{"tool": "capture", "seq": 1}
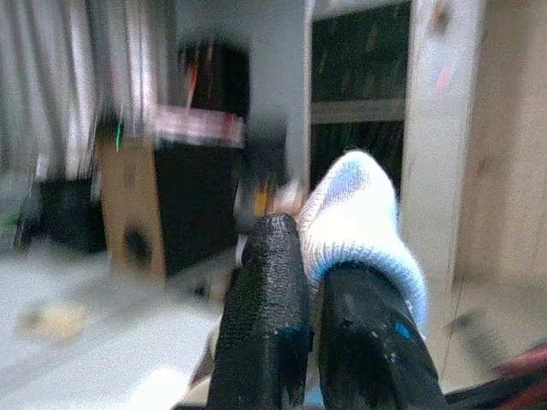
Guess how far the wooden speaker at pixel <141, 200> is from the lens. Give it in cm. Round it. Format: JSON {"result_cm": 81}
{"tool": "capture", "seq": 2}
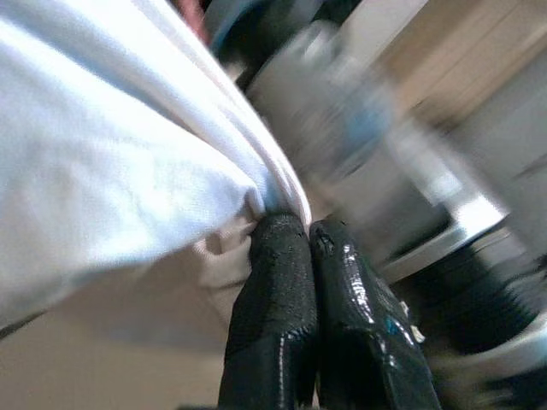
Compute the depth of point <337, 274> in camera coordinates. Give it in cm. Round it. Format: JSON {"result_cm": 7}
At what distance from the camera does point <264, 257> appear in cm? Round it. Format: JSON {"result_cm": 7}
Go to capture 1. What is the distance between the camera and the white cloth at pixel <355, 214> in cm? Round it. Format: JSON {"result_cm": 8}
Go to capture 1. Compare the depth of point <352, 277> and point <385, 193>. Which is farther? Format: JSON {"result": "point <385, 193>"}
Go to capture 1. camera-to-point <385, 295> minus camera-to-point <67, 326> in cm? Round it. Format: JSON {"result_cm": -70}
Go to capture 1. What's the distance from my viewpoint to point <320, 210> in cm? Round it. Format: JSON {"result_cm": 9}
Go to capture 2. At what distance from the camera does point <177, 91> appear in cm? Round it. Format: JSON {"result_cm": 7}
